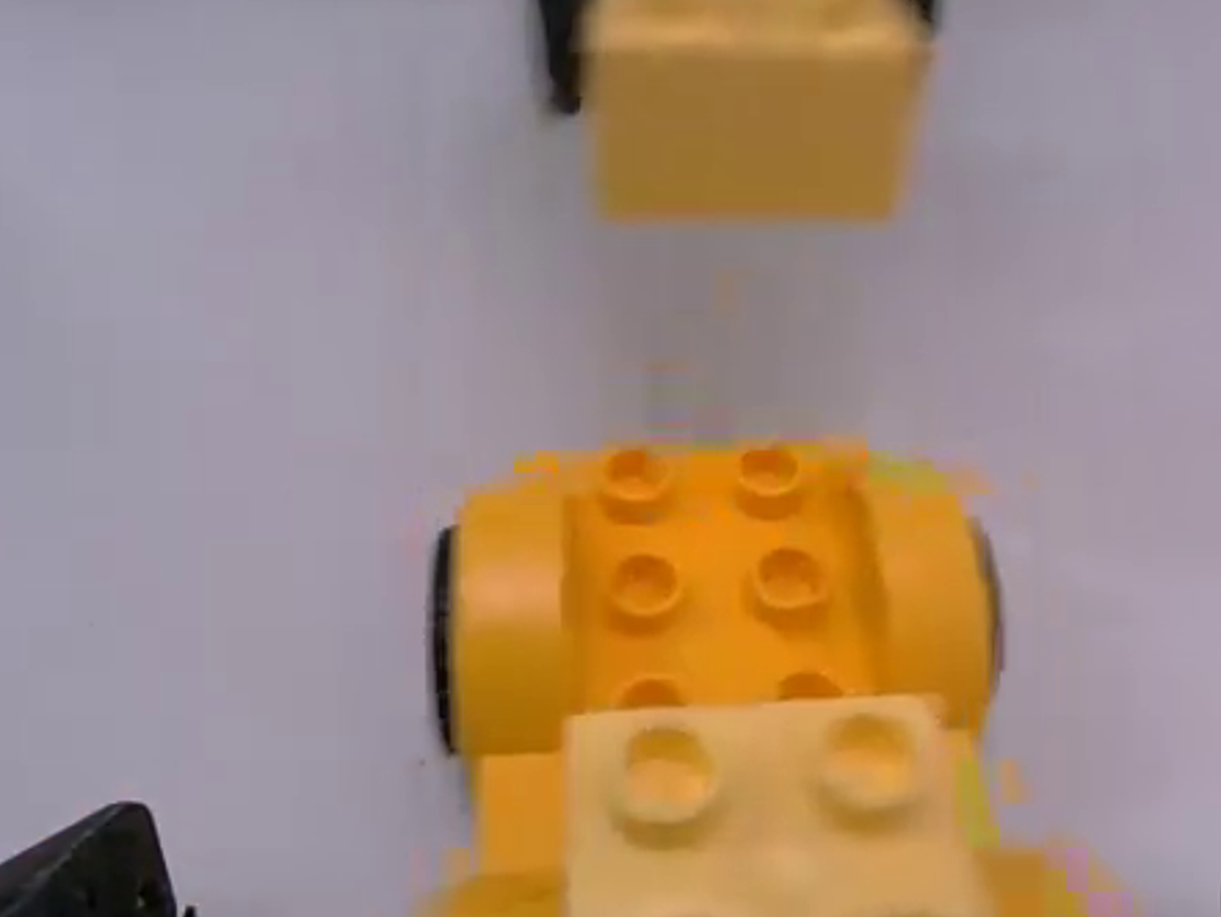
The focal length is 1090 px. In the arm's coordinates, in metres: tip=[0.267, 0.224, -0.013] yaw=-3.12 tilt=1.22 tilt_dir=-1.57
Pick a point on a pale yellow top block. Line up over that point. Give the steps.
Pale yellow top block: pixel (780, 907)
Where the gripper would land: (701, 860)
Error right in the image ~ 0.005 m
Error up in the image ~ -0.009 m
Image right, in the arm's axes = (cos(yaw), sin(yaw)) = (cos(-3.12), sin(-3.12)) = (-1.000, -0.022)
Image up, in the arm's axes = (-sin(yaw), cos(yaw)) = (0.022, -1.000)
Move = error right * image right + error up * image up = 0.005 * (-1.000, -0.022) + (-0.009) * (0.022, -1.000) = (-0.005, 0.009) m
Goal = tip + move = (0.267, 0.224) + (-0.005, 0.009) = (0.262, 0.233) m
Distance to move = sqrt((-0.005)**2 + 0.009**2) = 0.010 m
Lined up to begin with (within 0.02 m)? 0.010 < 0.02, so yes
